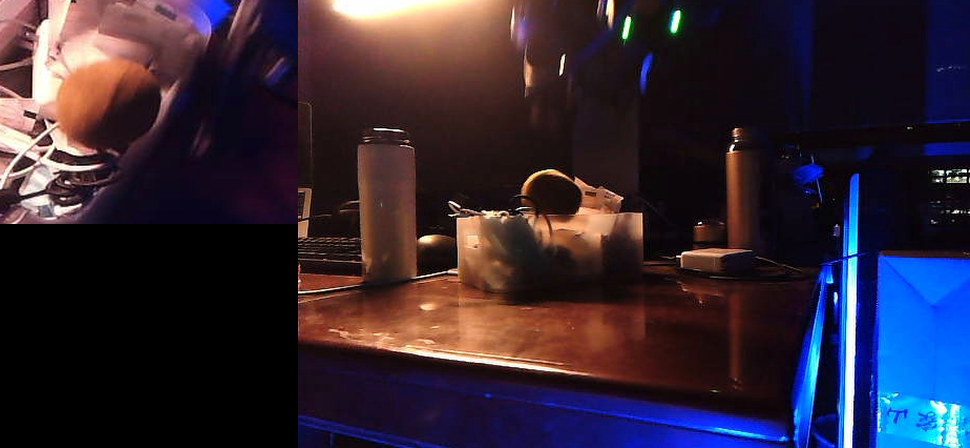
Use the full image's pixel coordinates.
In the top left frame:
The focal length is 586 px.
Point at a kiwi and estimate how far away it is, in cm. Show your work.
Position in the image: (109, 101)
Endpoints: (60, 87), (153, 118)
Size in pixels = sqrt((153 - 60)**2 + (118 - 87)**2) = 98 px
True size ~ 6.4 cm
Depth = focal length * true size / size in pixels = 586 * 6.4 / 98 = 38.3 cm
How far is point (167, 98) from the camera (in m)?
0.439
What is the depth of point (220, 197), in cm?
48.9
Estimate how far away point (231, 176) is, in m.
0.501
